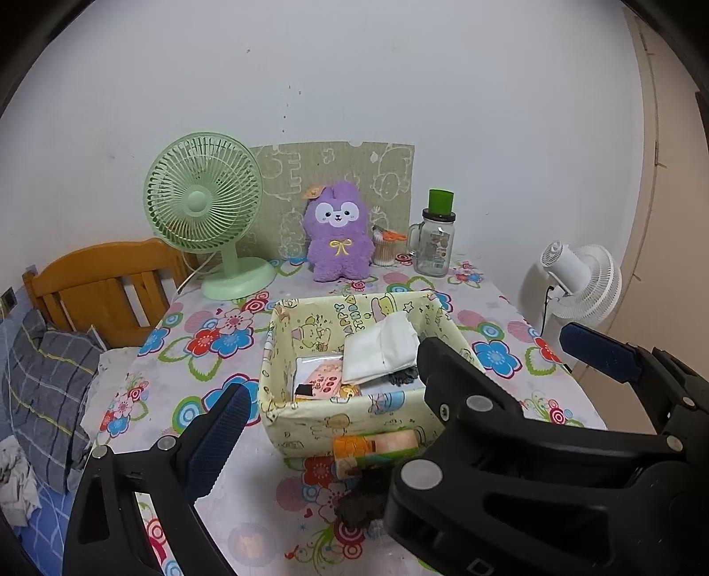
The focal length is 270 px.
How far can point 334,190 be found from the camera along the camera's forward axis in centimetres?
56.7

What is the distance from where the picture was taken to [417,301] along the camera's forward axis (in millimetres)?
335

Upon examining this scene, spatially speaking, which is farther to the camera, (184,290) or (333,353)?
(184,290)

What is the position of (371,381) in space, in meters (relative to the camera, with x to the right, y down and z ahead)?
(0.018, 0.088, 0.328)

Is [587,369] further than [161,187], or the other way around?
[587,369]

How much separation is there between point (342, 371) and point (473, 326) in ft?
0.831

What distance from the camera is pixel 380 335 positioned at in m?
0.304

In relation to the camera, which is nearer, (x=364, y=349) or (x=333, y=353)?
(x=364, y=349)

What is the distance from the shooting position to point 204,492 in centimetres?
6.3

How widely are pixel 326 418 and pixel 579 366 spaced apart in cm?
148.5

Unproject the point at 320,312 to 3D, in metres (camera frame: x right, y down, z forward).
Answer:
(-0.043, 0.004, 0.320)

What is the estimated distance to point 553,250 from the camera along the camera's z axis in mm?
616

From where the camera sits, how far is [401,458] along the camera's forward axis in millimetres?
213

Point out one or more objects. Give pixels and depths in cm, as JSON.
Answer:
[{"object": "wall", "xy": [399, 80], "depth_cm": 45.4}]

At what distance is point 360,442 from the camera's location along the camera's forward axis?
212 millimetres

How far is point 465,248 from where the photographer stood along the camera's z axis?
2.348ft

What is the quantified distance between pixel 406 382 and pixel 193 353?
1.058 feet

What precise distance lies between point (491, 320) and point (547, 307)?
40.6 cm
